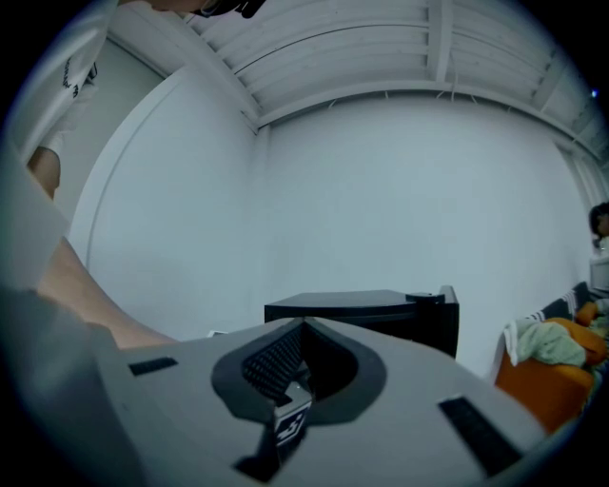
(1) Depth of the point at [243, 124] from the viewer, in centimetres?
Solution: 115cm
(2) the point at [240, 282] further than 70cm from cam
(Y/N)
Solution: Y
(3) How far off is the point at [204, 144] from the point at [243, 124], in centimetres?
Solution: 62cm
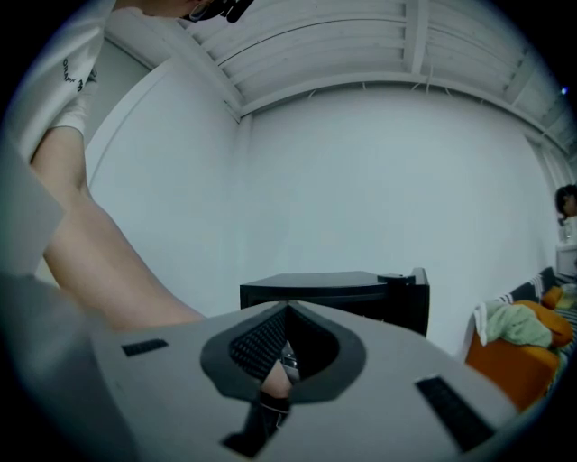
(4) Depth of the point at [314, 199] from the viewer, in centimetres?
Solution: 95cm
(5) the point at [233, 166] further than 200cm from cam
(Y/N)
Solution: N
(6) How far off is the point at [233, 166] from the point at [401, 249], in centimetres?
Solution: 153cm
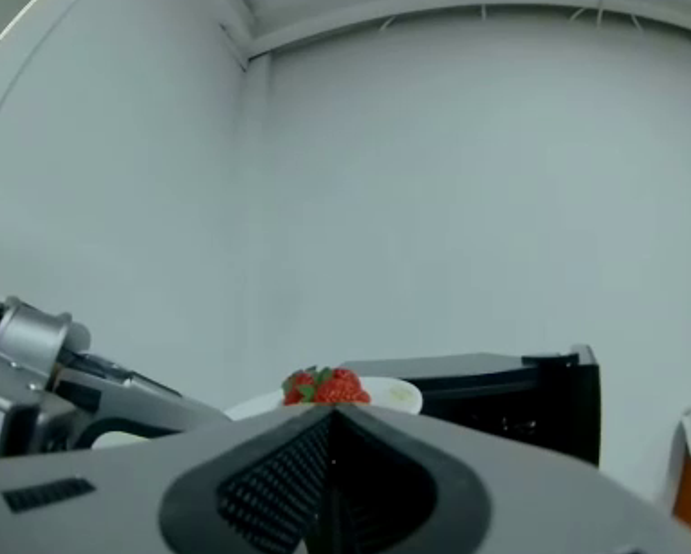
(7) Depth of the point at [193, 316] from the viewer, in centimetres?
Solution: 96cm
(8) the point at [309, 165] further than 300cm from cam
(Y/N)
Solution: N
(9) How far off is the point at [193, 316] from the point at [386, 433], in centimetres?
Solution: 106cm
